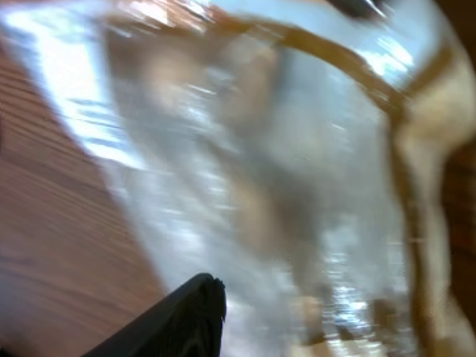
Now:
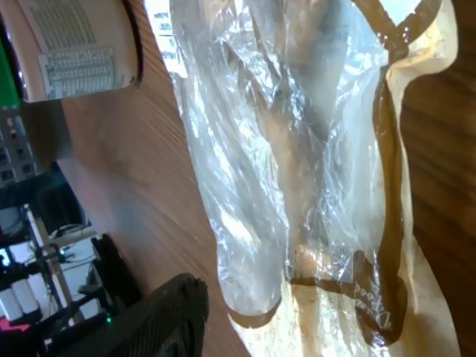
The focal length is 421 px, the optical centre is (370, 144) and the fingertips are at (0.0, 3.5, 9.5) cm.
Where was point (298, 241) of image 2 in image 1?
[304, 303]
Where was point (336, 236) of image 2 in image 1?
[349, 288]
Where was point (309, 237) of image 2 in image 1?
[316, 296]
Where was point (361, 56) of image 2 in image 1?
[357, 124]
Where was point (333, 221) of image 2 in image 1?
[341, 276]
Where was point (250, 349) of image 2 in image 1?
out of view
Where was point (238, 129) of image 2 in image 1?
[217, 212]
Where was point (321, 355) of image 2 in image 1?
out of view
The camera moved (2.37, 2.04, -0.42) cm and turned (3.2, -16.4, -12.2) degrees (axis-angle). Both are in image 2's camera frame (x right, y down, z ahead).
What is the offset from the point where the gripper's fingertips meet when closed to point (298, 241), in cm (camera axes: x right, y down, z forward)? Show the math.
In image 1: (304, 303)
Lens distortion: small
Corrected for the turn = (304, 303) rotated by (-3.2, 16.4, 12.2) degrees = (389, 323)
Parallax in x = 389 - 298 = 91 px
Pixels from centre = 389 - 370 = 19 px
Depth = (focal length * move right - pixels from centre * move ahead) / parallax = (421 * 2.37 - 19 * (-0.42)) / 91 = (997.77 - (-7.98)) / 91 = 1005.75 / 91 = 11.1 cm
Right of the camera = (x - centre x) * depth / focal length = (298 - 370) * 11.1 / 421 = -1.9 cm
Down from the camera = (y - centre y) * depth / focal length = (241 - 144) * 11.1 / 421 = 2.6 cm
Offset = (right, down, depth) - fingertips = (-1.9, 2.6, 11.1) - (0.0, 3.5, 9.5) = (-1.9, -0.9, 1.6) cm
If I closed now, would that point be between the fingertips? no
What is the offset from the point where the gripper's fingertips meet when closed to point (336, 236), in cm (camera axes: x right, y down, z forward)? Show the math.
In image 1: (349, 288)
Lens distortion: small
Corrected for the turn = (349, 288) rotated by (-3.2, 16.4, 12.2) degrees = (437, 322)
Parallax in x = 437 - 336 = 101 px
Pixels from centre = 437 - 370 = 67 px
Depth = (focal length * move right - pixels from centre * move ahead) / parallax = (421 * 2.37 - 67 * (-0.42)) / 101 = (997.77 - (-28.14)) / 101 = 1025.91 / 101 = 10.2 cm
Right of the camera = (x - centre x) * depth / focal length = (336 - 370) * 10.2 / 421 = -0.8 cm
Down from the camera = (y - centre y) * depth / focal length = (236 - 144) * 10.2 / 421 = 2.2 cm
Offset = (right, down, depth) - fingertips = (-0.8, 2.2, 10.2) - (0.0, 3.5, 9.5) = (-0.8, -1.3, 0.7) cm
If I closed now, would that point be between the fingertips? maybe
